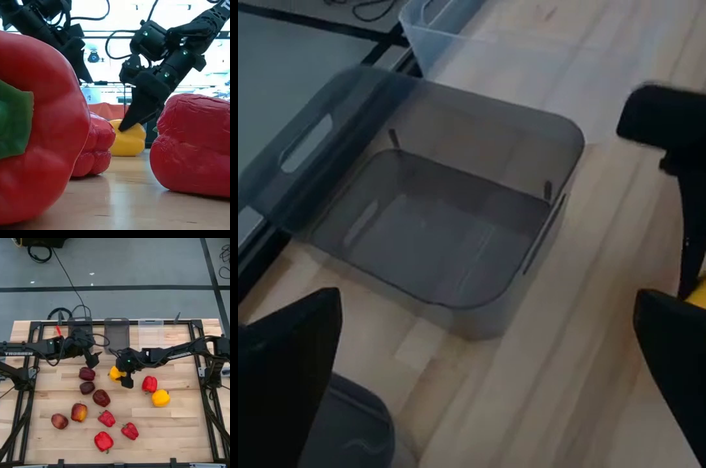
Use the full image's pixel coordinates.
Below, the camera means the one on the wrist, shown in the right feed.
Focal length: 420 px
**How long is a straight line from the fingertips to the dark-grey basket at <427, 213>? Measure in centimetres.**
23.2

